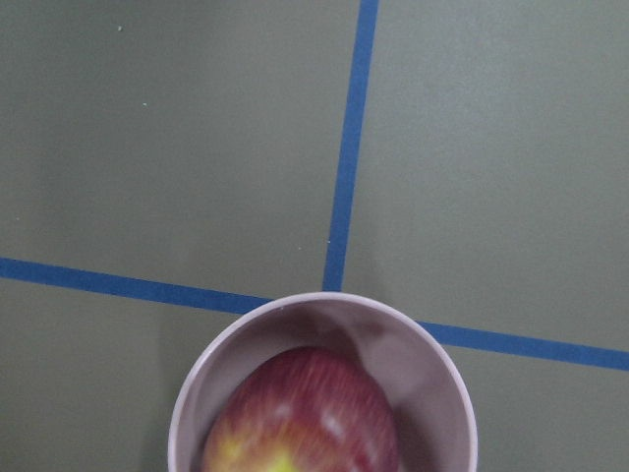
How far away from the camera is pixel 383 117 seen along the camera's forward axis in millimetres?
255

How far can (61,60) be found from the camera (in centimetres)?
24.6

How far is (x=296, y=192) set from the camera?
0.248 meters

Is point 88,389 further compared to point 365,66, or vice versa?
point 365,66

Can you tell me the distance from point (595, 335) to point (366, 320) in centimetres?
14.2

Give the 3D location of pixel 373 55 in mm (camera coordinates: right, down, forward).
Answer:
(34, -103, 258)

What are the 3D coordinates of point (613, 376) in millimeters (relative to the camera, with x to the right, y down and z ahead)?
(166, 77, 252)

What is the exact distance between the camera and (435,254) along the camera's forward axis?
25.1cm

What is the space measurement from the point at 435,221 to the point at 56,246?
0.202 meters

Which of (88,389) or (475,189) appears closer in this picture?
(88,389)

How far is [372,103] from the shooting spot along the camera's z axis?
0.838 ft

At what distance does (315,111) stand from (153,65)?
3.61 inches

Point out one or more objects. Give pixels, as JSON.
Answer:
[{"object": "bowl", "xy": [437, 379]}]

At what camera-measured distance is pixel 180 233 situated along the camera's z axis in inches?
9.53

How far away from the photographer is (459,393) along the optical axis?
192mm

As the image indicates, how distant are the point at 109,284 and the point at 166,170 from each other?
67mm

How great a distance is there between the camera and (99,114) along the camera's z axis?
24.5 centimetres
